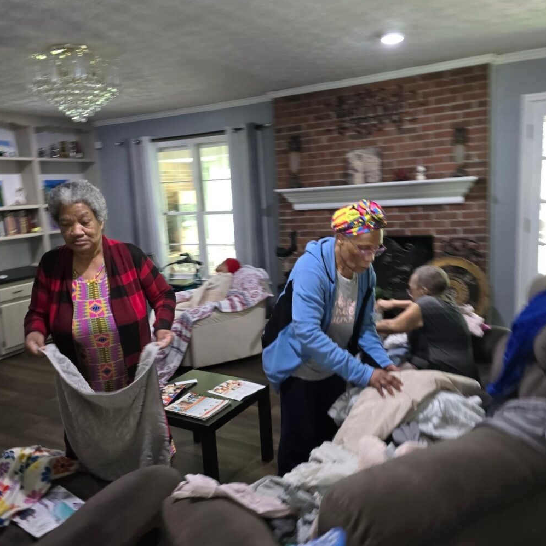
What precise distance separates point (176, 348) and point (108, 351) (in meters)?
1.98

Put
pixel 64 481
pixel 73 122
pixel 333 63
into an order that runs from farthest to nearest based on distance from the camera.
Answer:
pixel 73 122 → pixel 333 63 → pixel 64 481

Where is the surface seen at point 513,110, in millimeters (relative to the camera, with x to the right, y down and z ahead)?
(1853, -1254, 3608)

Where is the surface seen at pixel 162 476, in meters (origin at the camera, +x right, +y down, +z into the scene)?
(-0.32, 0.59, 1.35)

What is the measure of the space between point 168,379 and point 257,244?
5.85 ft

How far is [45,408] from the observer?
333 centimetres

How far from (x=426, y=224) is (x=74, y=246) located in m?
3.06

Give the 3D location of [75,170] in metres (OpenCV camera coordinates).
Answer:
(-2.44, -1.27, 5.80)

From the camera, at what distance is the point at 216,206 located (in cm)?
533

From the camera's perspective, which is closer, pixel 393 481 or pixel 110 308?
pixel 393 481

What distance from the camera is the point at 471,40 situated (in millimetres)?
3125

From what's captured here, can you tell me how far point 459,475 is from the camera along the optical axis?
842mm

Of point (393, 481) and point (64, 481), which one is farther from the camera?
point (64, 481)

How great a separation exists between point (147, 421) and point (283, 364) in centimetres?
55

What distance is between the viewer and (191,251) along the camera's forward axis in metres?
5.60

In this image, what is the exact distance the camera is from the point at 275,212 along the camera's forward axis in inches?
192

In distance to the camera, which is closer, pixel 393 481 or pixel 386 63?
pixel 393 481

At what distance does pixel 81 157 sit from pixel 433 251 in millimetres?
4224

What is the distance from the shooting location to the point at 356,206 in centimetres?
158

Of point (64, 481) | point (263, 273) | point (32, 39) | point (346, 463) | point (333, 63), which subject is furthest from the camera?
point (263, 273)

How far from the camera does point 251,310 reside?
405 centimetres

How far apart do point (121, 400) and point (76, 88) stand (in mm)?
2122

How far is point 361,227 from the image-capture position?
1.56 m
